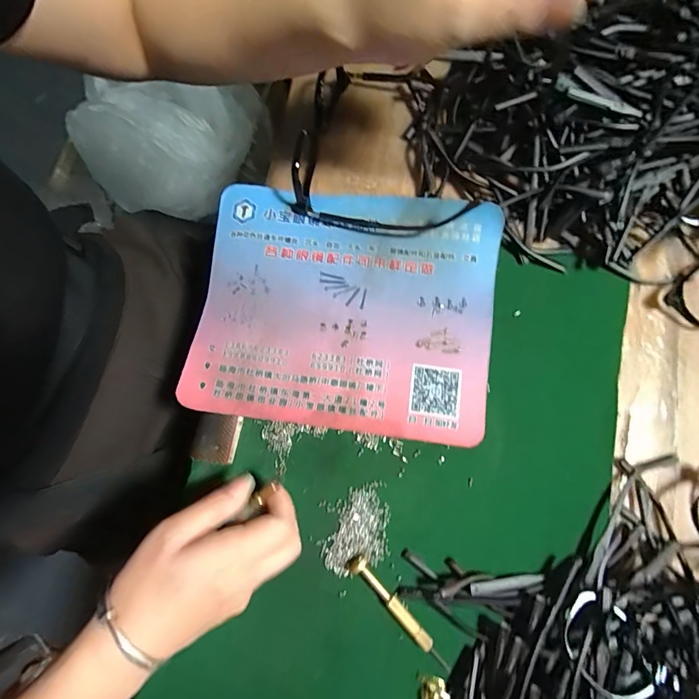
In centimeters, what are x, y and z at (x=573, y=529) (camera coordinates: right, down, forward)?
(16.4, 13.3, 28.3)

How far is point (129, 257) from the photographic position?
40.9 centimetres

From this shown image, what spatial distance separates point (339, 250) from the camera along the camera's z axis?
32.6 centimetres

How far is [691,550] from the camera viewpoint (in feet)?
0.909

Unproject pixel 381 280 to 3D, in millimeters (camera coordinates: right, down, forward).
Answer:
(26, -58, 321)

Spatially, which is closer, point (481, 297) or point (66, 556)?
point (481, 297)

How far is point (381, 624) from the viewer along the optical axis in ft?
0.905

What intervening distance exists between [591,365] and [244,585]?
0.295 meters

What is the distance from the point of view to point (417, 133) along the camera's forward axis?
0.342 meters

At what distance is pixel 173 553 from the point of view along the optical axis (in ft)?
0.694

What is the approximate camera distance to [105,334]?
1.194ft

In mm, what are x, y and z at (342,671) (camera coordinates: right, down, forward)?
(-5, 228, 273)

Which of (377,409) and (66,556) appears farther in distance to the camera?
(66,556)

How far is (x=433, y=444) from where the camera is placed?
0.973 feet

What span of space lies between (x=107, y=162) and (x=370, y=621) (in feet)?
2.514

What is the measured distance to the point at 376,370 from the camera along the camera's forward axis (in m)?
0.306

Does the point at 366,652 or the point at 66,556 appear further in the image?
the point at 66,556

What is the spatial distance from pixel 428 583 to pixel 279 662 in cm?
11.9

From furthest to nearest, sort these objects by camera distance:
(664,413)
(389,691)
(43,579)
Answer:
(43,579) > (664,413) > (389,691)

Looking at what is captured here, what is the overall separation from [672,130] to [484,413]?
0.806 feet

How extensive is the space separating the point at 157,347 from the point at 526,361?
33.5cm

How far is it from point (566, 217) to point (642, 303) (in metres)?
0.094

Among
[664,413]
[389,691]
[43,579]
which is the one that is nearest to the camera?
[389,691]
